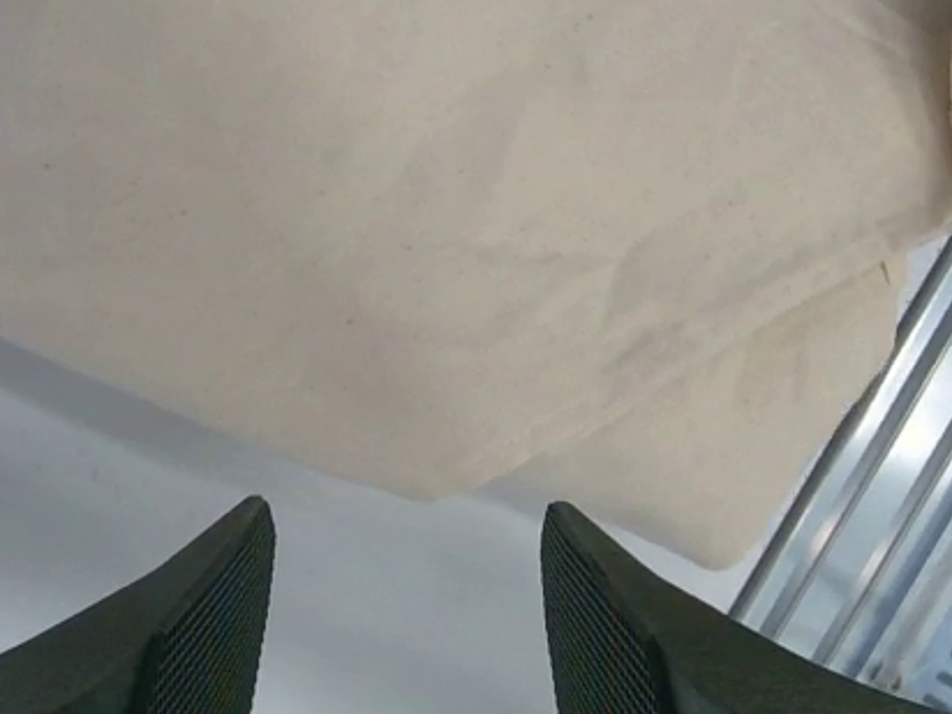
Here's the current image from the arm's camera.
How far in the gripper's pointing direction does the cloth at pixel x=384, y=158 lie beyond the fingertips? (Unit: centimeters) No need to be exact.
The cloth at pixel x=384, y=158 is 9 centimeters ahead.

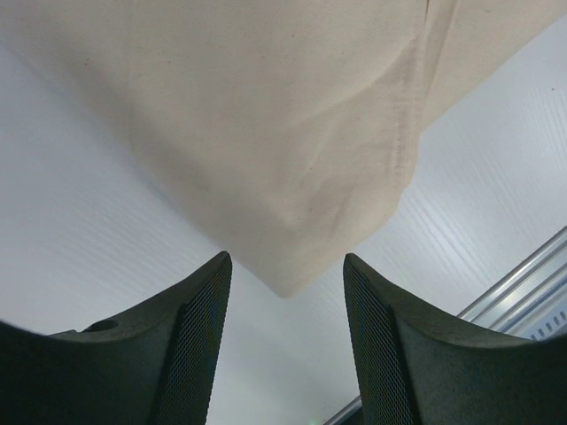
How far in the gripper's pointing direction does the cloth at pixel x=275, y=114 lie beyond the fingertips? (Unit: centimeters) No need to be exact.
The cloth at pixel x=275, y=114 is 8 centimeters ahead.

